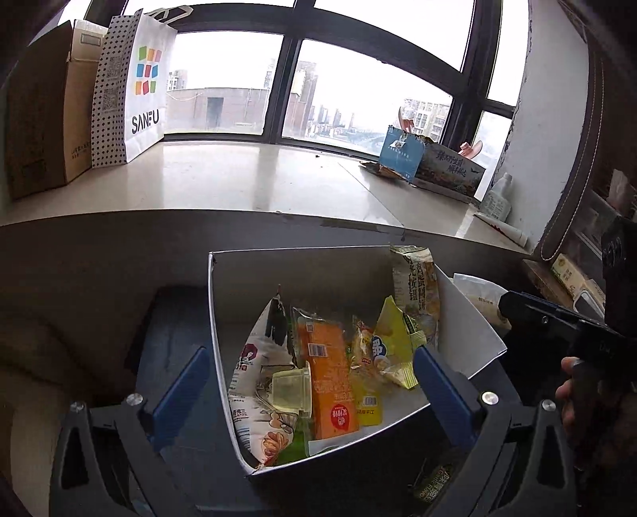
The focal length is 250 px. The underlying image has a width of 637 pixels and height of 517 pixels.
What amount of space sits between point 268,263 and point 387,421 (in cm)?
23.3

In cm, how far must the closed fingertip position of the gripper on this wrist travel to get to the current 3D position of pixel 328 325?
13.7

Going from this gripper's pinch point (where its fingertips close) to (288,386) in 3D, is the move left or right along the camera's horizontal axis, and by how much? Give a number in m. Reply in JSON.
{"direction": "left", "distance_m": 0.021}

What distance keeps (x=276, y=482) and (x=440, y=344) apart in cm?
27.1

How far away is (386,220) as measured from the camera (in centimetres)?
37.6

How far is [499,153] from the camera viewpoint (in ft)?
2.07

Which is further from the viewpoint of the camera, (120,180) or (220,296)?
(120,180)

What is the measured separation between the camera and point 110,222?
24.4cm

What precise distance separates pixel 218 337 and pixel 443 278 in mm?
304

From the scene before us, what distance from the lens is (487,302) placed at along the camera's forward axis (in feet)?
1.09

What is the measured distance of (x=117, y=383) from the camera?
48.3cm

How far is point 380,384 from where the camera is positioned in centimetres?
26.3

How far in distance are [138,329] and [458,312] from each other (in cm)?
53.4

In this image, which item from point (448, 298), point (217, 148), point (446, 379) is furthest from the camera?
point (217, 148)

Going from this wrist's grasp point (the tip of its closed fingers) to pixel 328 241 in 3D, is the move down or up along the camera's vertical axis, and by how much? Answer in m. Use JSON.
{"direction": "up", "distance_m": 0.083}

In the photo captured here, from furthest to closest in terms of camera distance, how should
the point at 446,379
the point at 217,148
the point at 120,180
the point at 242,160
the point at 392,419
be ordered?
the point at 217,148 → the point at 242,160 → the point at 120,180 → the point at 392,419 → the point at 446,379

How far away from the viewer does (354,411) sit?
0.23 m

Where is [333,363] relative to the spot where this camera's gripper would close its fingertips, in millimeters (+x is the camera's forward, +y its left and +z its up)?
(110, -20, -56)

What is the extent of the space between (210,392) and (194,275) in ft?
0.58

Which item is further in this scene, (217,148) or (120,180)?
(217,148)

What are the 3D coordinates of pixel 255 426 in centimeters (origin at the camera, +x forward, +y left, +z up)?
(15.6, 4.4, -11.3)

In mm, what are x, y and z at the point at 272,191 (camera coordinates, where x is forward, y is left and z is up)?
(366, 65, 132)

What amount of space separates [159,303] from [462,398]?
1.214 feet

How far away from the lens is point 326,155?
0.70m

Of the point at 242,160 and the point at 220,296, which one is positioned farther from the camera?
the point at 242,160

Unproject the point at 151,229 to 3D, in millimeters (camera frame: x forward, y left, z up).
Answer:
(272, 217, 61)

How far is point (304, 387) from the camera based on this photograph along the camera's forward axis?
0.19 m
